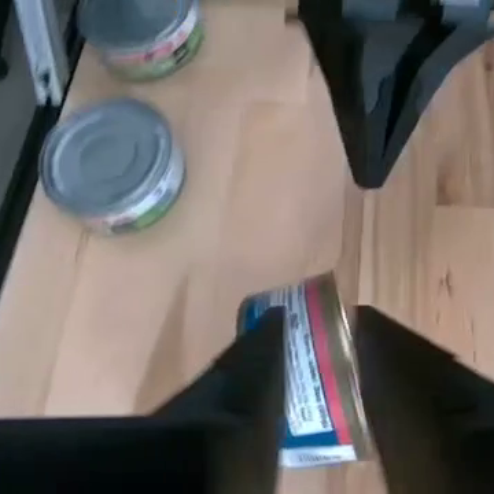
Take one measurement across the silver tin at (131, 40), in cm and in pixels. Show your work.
True span: about 7.8 cm
Endpoints: (88, 40), (201, 40)
Apparent span = 201 - 88 = 113 px
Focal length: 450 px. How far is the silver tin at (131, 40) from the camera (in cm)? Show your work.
Distance from the camera = focal length * true span / apparent span = 450 * 7.8 / 113 = 31.1 cm
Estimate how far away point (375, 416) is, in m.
0.089
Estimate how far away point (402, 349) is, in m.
0.079
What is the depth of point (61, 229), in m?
0.296
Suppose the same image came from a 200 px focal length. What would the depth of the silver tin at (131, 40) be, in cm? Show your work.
Distance from the camera = focal length * true span / apparent span = 200 * 7.8 / 113 = 13.8 cm
